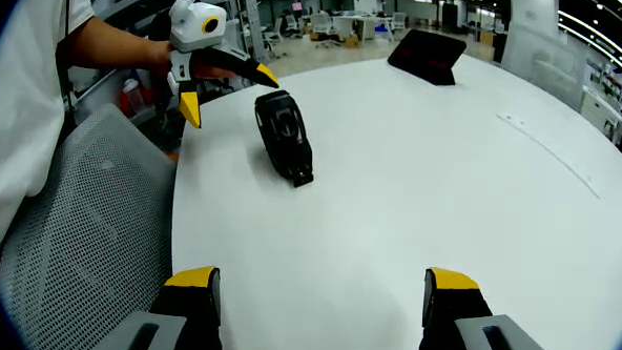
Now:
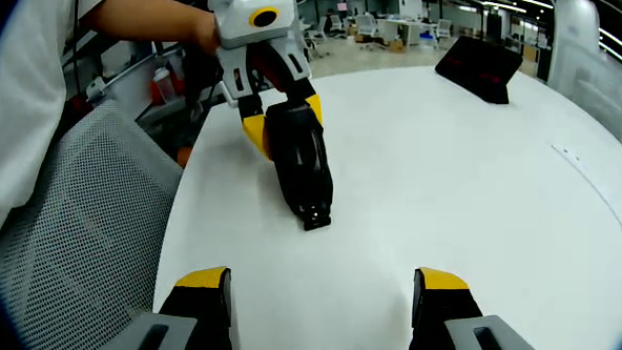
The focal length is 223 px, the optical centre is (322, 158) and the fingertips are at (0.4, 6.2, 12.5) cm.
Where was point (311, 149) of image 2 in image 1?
[295, 125]
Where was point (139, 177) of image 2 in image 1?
[138, 172]
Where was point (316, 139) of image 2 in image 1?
[297, 117]
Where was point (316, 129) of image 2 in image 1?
[297, 111]
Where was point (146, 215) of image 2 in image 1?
[147, 207]
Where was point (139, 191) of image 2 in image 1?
[139, 186]
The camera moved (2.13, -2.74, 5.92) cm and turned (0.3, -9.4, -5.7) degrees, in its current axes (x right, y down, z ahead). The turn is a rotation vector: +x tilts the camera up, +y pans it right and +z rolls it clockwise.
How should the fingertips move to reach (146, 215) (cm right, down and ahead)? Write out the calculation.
In image 1: (147, 207)
Lens distortion: too large to triangulate
Depth ≈ 20.8 cm
Right of the camera ≈ -22.0 cm
Down from the camera ≈ 7.2 cm
From the fingertips = (right, down, depth) - fingertips = (-22.0, 7.2, 20.8) - (0.4, 6.2, 12.5) = (-22.4, 1.0, 8.3) cm
If I closed now, would that point be between the fingertips? no
